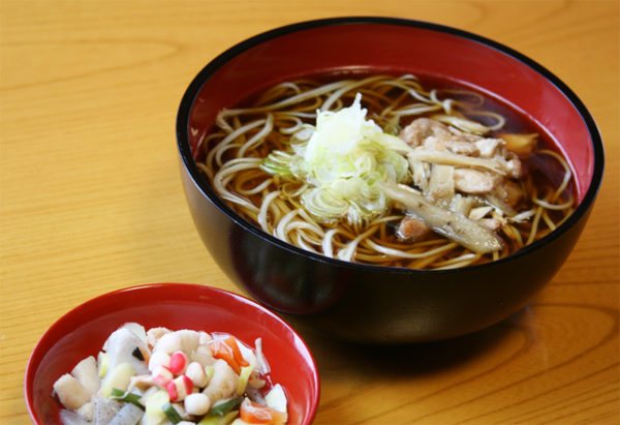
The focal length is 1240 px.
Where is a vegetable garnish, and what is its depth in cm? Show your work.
Location: (343, 164)
Opposite edges: (261, 164), (407, 165)
Size in pixels = sqrt((407 - 261)^2 + (165 - 164)^2) = 146 px
Actual size ≈ 6.4 cm
Distance from the camera = focal length * actual size / size in pixels = 1240 * 6.4 / 146 = 54.4 cm
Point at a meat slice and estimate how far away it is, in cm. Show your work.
Location: (424, 131)
Opposite edges: (399, 134), (447, 127)
Size in pixels = sqrt((447 - 399)^2 + (134 - 127)^2) = 49 px
Actual size ≈ 2.3 cm
Distance from the camera = focal length * actual size / size in pixels = 1240 * 2.3 / 49 = 58.2 cm
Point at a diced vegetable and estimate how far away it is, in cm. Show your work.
Location: (228, 353)
Opposite edges: (216, 339), (242, 365)
Size in pixels = sqrt((242 - 216)^2 + (365 - 339)^2) = 37 px
Actual size ≈ 1.4 cm
Distance from the camera = focal length * actual size / size in pixels = 1240 * 1.4 / 37 = 46.9 cm
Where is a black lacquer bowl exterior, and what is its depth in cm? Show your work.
Location: (363, 284)
Opposite edges: (180, 154), (589, 207)
Size in pixels = sqrt((589 - 180)^2 + (207 - 154)^2) = 412 px
Actual size ≈ 16.6 cm
Distance from the camera = focal length * actual size / size in pixels = 1240 * 16.6 / 412 = 50.0 cm
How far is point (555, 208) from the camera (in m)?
0.546
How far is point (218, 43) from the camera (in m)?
0.724
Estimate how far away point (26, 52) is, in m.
0.698
